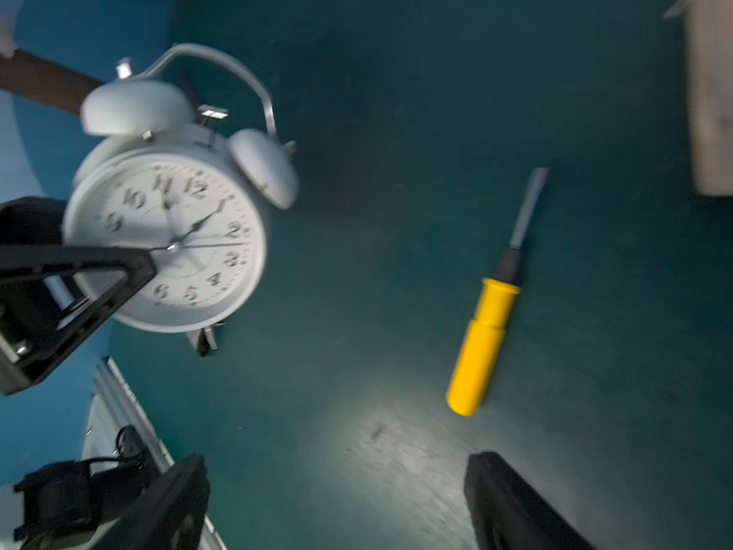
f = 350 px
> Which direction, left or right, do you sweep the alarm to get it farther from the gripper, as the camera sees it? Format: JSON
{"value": "left"}
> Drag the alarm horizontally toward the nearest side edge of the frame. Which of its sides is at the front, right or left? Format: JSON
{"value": "left"}
